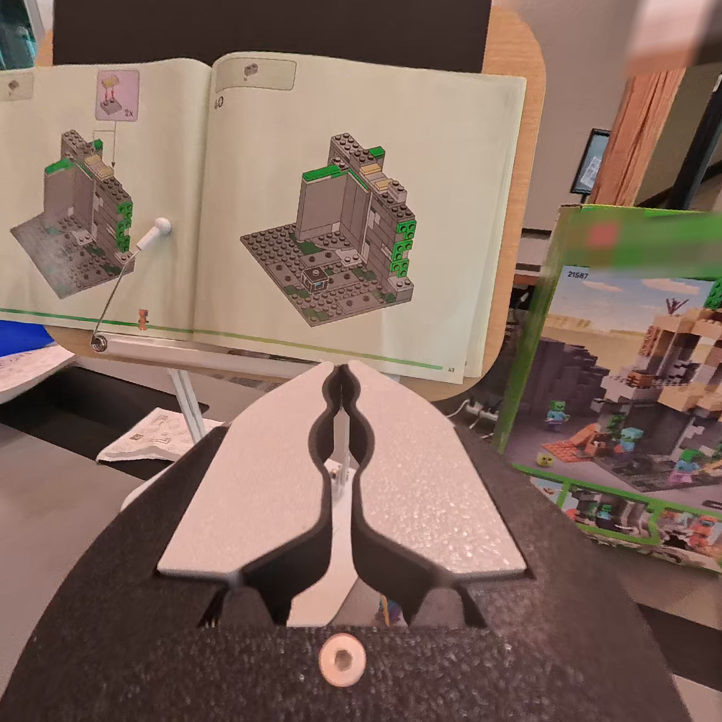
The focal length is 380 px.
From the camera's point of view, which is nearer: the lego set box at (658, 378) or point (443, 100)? Going with point (443, 100).
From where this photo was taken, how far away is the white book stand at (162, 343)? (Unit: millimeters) It's 255 mm away.
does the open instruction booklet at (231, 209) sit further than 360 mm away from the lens no
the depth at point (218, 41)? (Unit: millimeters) The camera is 255 mm from point (218, 41).
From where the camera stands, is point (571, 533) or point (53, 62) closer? Point (571, 533) is the nearer one.
